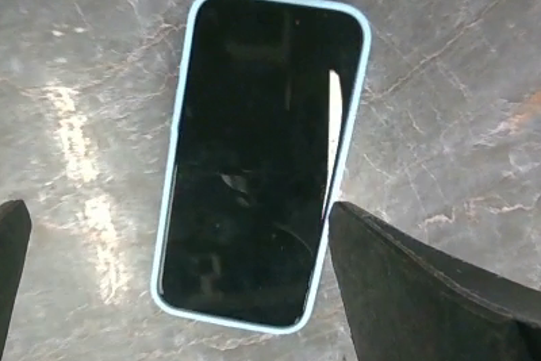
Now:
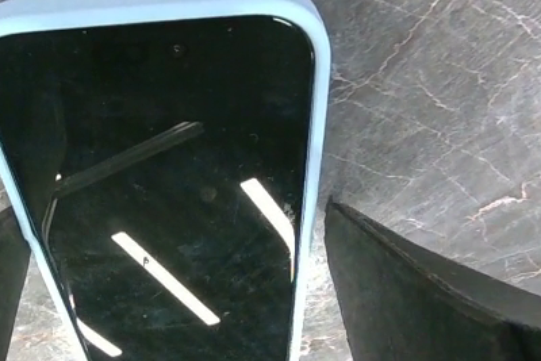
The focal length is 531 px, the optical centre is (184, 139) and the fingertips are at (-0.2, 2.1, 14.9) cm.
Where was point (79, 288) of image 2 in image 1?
[183, 186]
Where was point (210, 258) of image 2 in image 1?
[277, 177]
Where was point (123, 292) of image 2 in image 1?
[210, 195]
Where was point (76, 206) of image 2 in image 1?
[210, 113]
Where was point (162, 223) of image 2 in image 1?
[257, 142]
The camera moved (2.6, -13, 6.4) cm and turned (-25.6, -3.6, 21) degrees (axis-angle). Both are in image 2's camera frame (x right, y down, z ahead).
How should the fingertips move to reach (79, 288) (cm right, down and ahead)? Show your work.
Same point in image 1: (183, 186)
Lens distortion: small
With the camera's turn undone = (183, 186) rotated by (25.6, 3.6, -21) degrees = (190, -64)
Shift in y = -64 - 288 = -352 px
Pixels from centre = -64 - 139 = -203 px
Depth = (focal length × move down - pixels from centre × move ahead) / shift = (531 × (-13) - (-203) × 6.4) / (-352) = (-6903 - (-1299.2)) / (-352) = -5603.8 / (-352) = 15.9 cm
Right of the camera = (x - centre x) × depth / focal length = (79 - 184) × 15.9 / 531 = -3.1 cm
Down from the camera = (y - centre y) × depth / focal length = (288 - 139) × 15.9 / 531 = 4.5 cm
From the fingertips = (right, down, depth) - fingertips = (-3.1, 4.5, 15.9) - (-0.2, 2.1, 14.9) = (-2.9, 2.4, 1.0) cm
Between the fingers? no
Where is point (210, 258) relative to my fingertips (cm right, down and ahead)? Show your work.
Same point in image 1: (277, 177)
Lens distortion: small
With the camera's turn undone = (277, 177) rotated by (25.6, 3.6, -21) degrees = (283, -114)
Shift in y = -114 - 258 = -372 px
Pixels from centre = -114 - 139 = -253 px
Depth = (focal length × move down - pixels from centre × move ahead) / shift = (531 × (-13) - (-253) × 6.4) / (-372) = (-6903 - (-1619.2)) / (-372) = -5283.8 / (-372) = 14.2 cm
Right of the camera = (x - centre x) × depth / focal length = (210 - 184) × 14.2 / 531 = 0.7 cm
Down from the camera = (y - centre y) × depth / focal length = (258 - 139) × 14.2 / 531 = 3.2 cm
From the fingertips = (right, down, depth) - fingertips = (0.7, 3.2, 14.2) - (-0.2, 2.1, 14.9) = (0.9, 1.1, -0.7) cm
Between the fingers? yes
